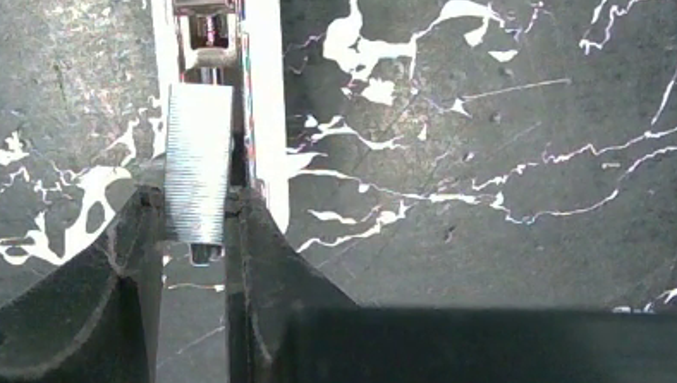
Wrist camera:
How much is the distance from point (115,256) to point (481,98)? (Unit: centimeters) 11.4 cm
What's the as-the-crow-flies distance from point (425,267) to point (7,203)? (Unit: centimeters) ~11.3 cm
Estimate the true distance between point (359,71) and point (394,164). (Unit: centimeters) I'd say 2.6 cm.
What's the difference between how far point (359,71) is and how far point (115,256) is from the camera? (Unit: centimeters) Point (359,71) is farther by 8.3 cm.
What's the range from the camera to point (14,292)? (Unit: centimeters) About 20.3 cm from the camera.
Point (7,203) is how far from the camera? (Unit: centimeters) Somewhere near 19.2 cm.
